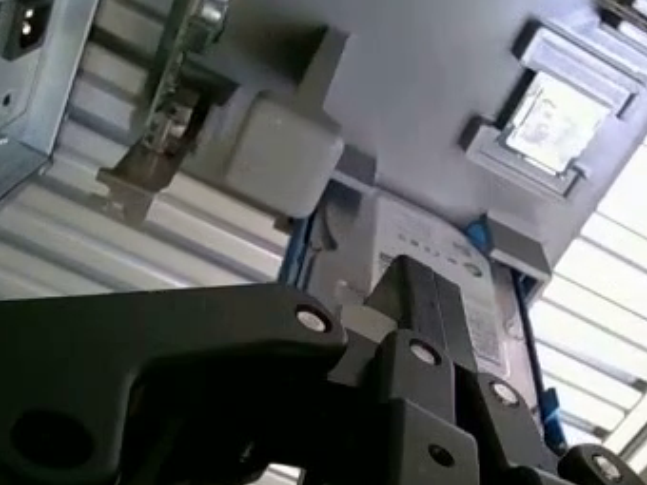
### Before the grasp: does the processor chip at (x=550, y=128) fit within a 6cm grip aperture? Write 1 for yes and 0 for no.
1

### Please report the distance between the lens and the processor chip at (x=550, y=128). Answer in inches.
Maybe 13.2in.

